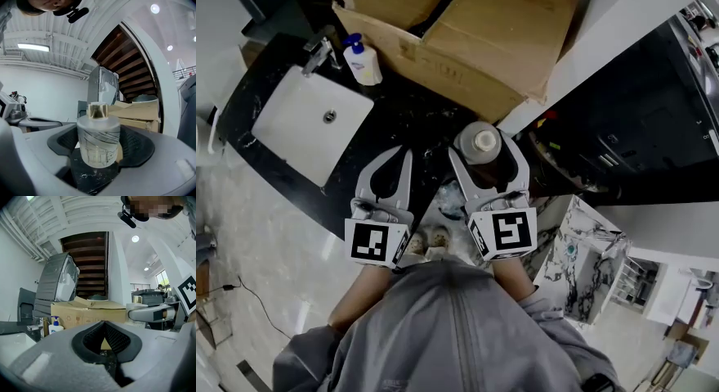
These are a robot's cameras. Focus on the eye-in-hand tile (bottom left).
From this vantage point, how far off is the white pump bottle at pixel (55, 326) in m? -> Looks like 0.27 metres.
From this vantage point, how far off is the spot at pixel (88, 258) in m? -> Looks like 1.51 metres.
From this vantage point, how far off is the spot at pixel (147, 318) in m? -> Looks like 0.10 metres.
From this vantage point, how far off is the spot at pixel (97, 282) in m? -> Looks like 2.05 metres.
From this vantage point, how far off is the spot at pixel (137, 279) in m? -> Looks like 6.27 metres.
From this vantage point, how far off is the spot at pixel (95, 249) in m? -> Looks like 1.30 metres.
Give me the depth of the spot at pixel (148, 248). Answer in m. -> It's 2.88 metres away.
